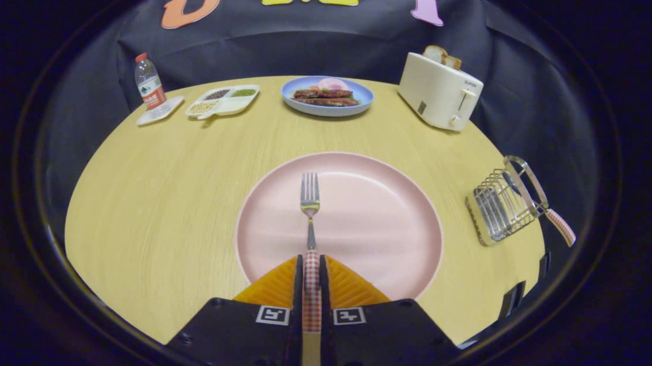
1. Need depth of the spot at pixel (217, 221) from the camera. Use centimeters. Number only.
17.6
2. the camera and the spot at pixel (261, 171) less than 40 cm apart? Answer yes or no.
yes
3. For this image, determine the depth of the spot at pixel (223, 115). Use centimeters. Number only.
31.9
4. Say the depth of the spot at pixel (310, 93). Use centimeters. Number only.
33.3
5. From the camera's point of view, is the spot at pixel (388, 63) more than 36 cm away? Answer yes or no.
yes
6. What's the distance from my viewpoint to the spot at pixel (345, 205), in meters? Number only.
0.207
